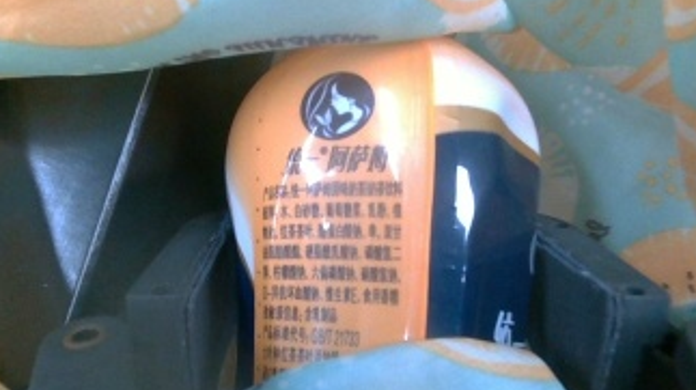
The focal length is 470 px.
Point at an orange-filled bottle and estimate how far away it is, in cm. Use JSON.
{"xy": [384, 143], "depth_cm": 7.0}
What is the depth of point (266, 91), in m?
0.080
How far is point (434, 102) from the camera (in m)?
0.072
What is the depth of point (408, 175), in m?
0.070
